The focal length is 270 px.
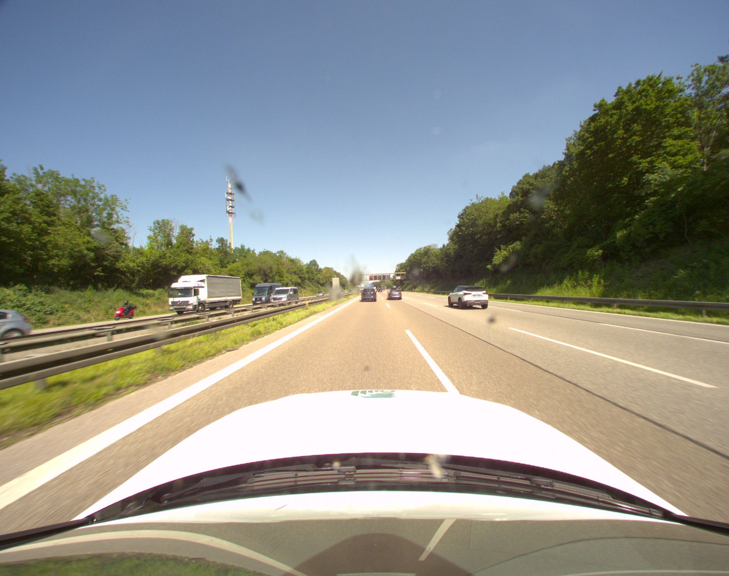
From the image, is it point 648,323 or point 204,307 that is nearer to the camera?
point 648,323

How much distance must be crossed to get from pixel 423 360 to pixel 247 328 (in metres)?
5.80

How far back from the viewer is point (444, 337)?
8.18 m

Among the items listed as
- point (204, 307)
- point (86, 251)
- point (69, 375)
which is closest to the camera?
point (69, 375)

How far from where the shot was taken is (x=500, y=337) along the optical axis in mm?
8033

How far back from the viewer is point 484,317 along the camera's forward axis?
1340cm

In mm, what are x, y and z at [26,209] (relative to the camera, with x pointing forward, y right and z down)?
(23557, -29676, -6516)

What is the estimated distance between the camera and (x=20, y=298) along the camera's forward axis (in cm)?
2133

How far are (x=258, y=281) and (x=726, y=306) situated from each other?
69.3 m

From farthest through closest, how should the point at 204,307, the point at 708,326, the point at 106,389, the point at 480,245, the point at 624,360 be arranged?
the point at 480,245 → the point at 204,307 → the point at 708,326 → the point at 624,360 → the point at 106,389

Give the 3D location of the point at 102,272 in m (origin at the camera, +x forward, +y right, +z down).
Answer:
(31.58, -30.96, -1.54)

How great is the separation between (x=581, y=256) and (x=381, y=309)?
812 inches

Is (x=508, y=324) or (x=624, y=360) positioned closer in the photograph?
(x=624, y=360)

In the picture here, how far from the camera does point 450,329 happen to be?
9.82 m

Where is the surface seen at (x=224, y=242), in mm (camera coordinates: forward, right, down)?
(64108, -34117, -10268)

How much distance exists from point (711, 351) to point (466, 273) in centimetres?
5203

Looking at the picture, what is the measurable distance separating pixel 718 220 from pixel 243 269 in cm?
6963

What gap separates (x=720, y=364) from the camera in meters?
4.99

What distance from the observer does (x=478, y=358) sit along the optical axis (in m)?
5.81

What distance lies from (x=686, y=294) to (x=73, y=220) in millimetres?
52512

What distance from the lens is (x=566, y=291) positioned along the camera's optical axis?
23.7 meters

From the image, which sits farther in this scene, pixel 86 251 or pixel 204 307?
pixel 86 251

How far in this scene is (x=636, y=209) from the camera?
75.2 feet
